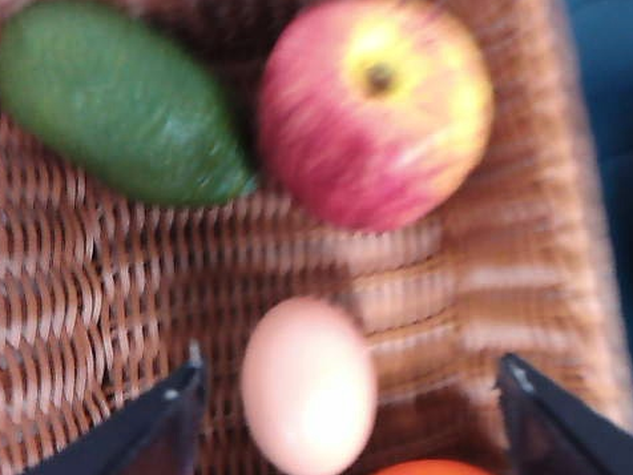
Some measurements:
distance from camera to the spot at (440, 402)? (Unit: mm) 233mm
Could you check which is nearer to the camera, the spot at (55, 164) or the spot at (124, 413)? the spot at (124, 413)
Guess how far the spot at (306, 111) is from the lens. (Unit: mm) 165mm
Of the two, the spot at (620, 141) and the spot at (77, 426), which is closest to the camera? the spot at (77, 426)
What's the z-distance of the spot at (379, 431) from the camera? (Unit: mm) 230mm
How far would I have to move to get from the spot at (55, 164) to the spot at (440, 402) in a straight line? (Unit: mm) 166mm
